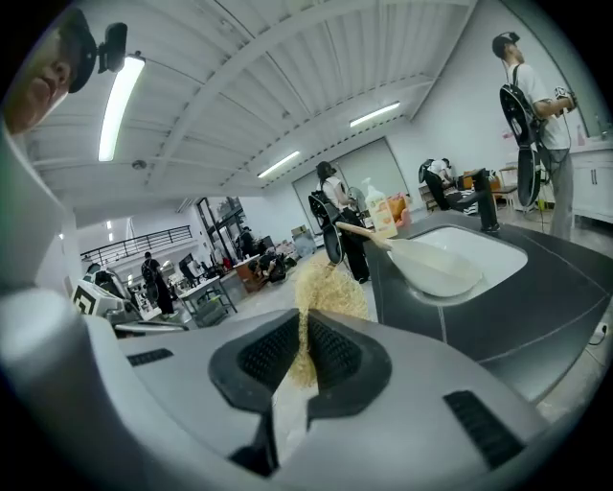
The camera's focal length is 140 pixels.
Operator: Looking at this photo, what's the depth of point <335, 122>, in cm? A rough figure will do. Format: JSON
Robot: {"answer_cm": 288}
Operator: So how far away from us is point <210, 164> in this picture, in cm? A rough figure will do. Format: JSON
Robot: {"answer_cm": 248}
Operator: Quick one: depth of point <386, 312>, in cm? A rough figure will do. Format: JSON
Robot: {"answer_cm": 26}
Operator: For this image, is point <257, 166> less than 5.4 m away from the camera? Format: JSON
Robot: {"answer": true}
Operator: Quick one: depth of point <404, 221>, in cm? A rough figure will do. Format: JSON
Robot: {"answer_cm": 202}
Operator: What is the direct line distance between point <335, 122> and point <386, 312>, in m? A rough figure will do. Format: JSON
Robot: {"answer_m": 4.00}
